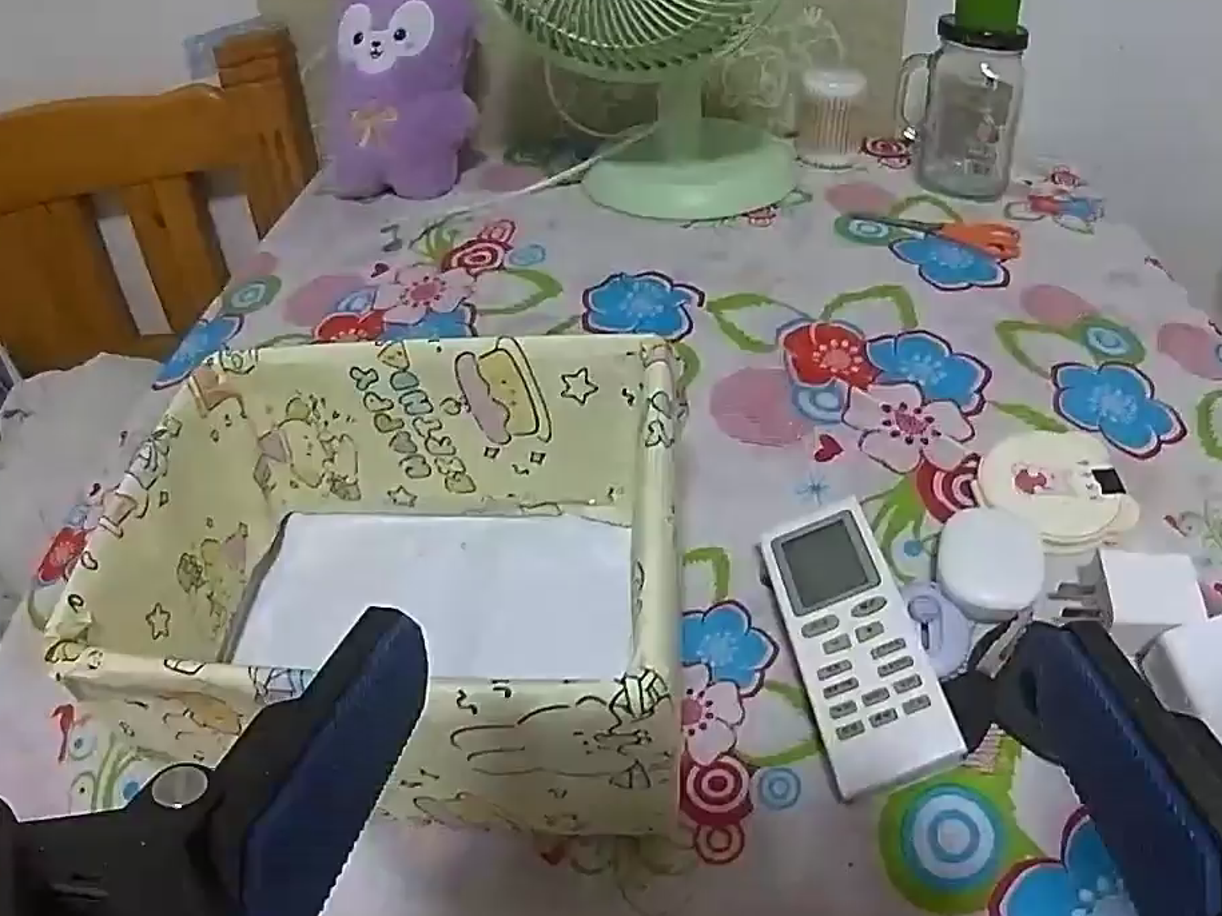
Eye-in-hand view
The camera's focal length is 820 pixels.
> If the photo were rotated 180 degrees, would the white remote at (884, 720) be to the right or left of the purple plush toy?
left
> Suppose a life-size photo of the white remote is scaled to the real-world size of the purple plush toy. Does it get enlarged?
yes
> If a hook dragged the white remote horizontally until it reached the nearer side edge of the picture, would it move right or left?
right
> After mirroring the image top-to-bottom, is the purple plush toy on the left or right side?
left
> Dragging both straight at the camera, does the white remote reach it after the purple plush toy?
no
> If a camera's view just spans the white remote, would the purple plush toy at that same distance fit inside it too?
no
